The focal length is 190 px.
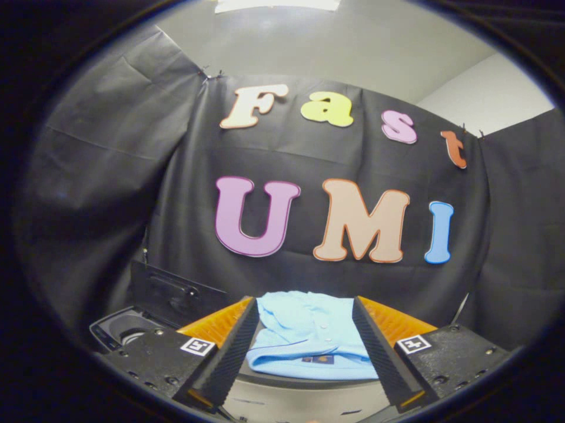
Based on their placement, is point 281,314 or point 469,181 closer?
point 281,314

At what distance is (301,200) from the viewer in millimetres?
616

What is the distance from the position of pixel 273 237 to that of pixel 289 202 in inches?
5.38

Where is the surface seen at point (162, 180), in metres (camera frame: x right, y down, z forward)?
(-0.497, -0.147, 0.674)

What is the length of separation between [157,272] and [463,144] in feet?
4.793

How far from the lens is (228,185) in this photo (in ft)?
2.190

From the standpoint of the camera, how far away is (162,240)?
651 millimetres

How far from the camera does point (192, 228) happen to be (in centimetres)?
67.1

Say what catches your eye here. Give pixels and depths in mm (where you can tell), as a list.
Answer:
- folded light blue shirt [309, 341]: 195 mm
- washing machine [125, 328]

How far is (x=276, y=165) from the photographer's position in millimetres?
649

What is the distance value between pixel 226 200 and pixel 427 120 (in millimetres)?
1031

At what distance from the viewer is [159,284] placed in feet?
1.371

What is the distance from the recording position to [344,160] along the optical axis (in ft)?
2.059

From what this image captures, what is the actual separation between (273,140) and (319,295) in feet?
1.973

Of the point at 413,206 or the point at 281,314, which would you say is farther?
the point at 413,206

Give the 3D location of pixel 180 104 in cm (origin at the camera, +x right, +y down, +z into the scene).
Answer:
(-50.0, -56.9, 66.5)

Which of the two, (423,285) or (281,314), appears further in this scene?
(423,285)

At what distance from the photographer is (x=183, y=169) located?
69.0 centimetres
